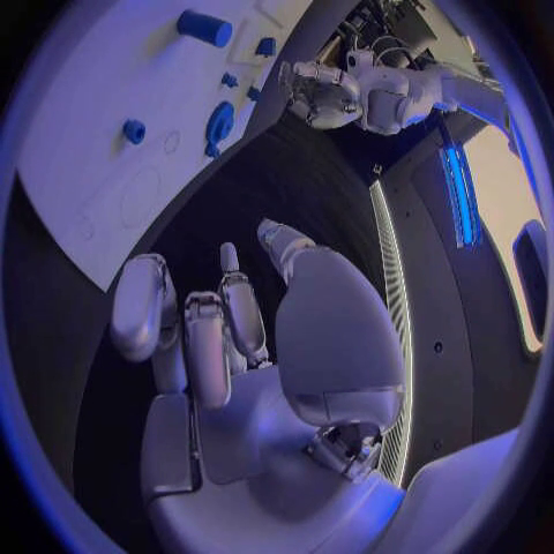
Camera distance of the spot at [272, 195]? Give it in metres.
0.91
Could you estimate how far the spot at [289, 207] is from the camera? Give it in metres.
0.95
Compare the depth of the spot at [315, 154] and the spot at [260, 211]; which is closer to the camera?
spot at [260, 211]
